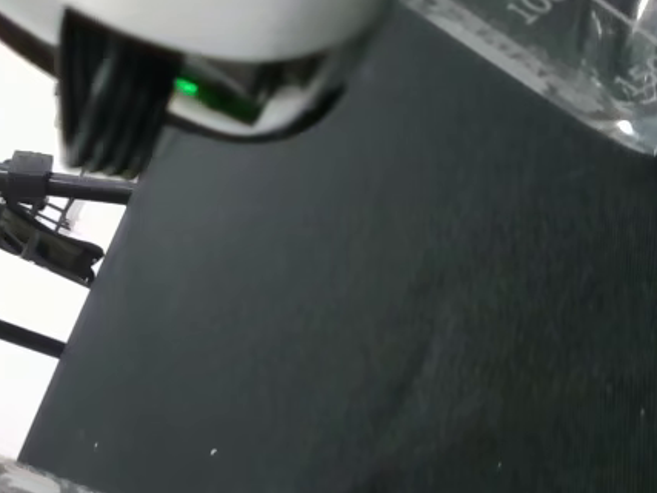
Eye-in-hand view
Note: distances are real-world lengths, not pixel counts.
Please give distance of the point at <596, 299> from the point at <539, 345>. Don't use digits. twelve millimetres
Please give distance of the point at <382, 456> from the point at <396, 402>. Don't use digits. eleven millimetres
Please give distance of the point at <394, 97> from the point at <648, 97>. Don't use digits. one hundred forty-two millimetres
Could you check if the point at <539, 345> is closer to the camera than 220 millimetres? yes
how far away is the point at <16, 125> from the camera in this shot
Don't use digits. two thousand nine hundred two millimetres
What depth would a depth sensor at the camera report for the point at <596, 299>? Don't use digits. one hundred thirty-eight millimetres
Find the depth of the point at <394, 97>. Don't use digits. two hundred fifty-seven millimetres
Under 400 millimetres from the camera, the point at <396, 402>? yes
